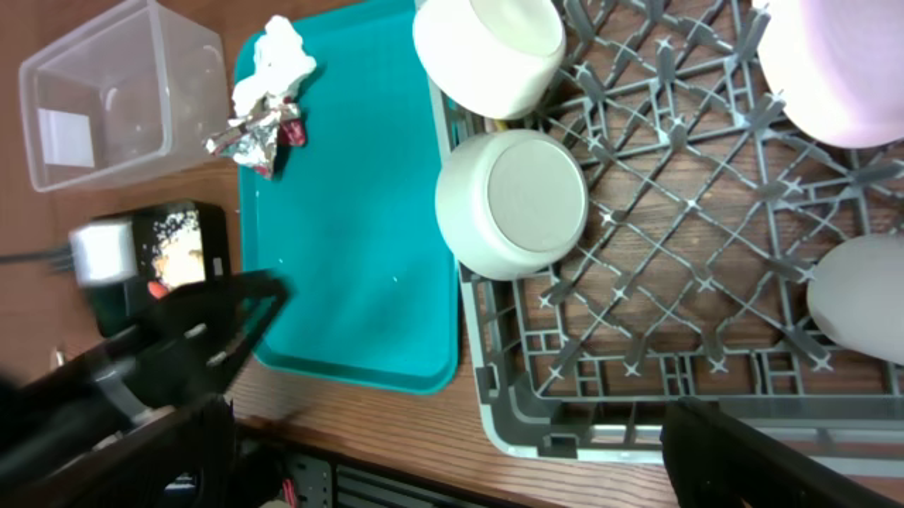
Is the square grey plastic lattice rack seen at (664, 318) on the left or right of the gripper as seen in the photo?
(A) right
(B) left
(A) right
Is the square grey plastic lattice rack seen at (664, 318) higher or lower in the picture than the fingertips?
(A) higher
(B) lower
(A) higher
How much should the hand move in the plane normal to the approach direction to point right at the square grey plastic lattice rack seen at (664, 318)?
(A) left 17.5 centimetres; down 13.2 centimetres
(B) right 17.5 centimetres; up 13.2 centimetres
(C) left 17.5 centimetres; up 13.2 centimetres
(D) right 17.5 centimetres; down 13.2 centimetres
(D) right 17.5 centimetres; down 13.2 centimetres
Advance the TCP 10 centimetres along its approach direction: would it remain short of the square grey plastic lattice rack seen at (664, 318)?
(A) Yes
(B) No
(A) Yes
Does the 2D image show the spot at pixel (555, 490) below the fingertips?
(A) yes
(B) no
(A) yes
